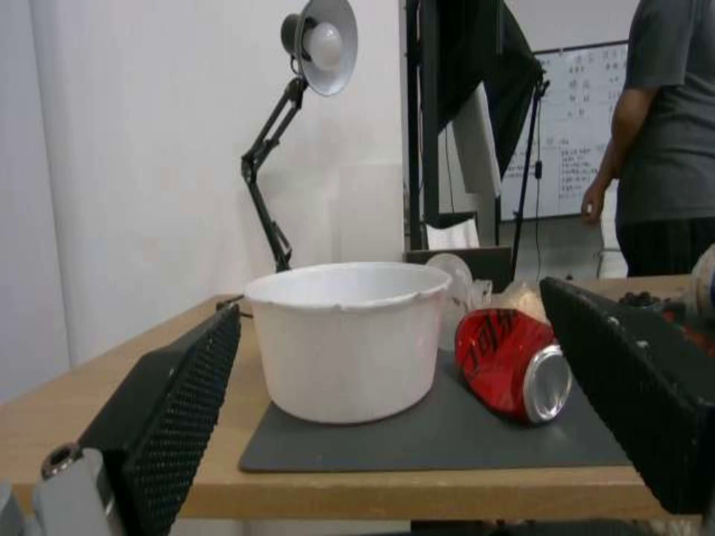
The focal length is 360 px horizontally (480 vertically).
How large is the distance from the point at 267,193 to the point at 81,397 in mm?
557

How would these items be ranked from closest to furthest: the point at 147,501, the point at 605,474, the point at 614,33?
the point at 147,501
the point at 605,474
the point at 614,33

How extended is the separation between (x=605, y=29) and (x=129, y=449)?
127.16 inches

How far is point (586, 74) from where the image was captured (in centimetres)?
246.9

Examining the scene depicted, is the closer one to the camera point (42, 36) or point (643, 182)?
point (42, 36)

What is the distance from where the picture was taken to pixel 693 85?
1.05m

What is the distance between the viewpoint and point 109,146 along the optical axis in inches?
35.91

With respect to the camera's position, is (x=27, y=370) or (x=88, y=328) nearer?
(x=27, y=370)

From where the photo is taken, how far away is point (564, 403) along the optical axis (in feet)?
1.10

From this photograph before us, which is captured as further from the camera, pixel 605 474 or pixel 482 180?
pixel 482 180

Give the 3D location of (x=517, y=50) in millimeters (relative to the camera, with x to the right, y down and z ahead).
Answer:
(617, -656, 1387)

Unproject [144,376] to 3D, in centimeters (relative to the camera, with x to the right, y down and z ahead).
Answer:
(-4.9, 1.7, 8.4)

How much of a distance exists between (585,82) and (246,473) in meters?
2.97

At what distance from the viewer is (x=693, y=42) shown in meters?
1.03

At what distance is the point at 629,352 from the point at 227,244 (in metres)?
0.93

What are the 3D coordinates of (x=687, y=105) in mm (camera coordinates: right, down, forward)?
(973, -383, 1057)

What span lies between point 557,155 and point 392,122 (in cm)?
216.4

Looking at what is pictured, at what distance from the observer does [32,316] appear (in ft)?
2.79

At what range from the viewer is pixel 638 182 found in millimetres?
1151

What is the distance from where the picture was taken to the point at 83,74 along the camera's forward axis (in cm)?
89.8

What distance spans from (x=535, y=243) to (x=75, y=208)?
286.1 centimetres

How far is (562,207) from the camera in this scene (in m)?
2.58

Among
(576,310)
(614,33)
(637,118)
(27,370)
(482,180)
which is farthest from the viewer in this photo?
(614,33)
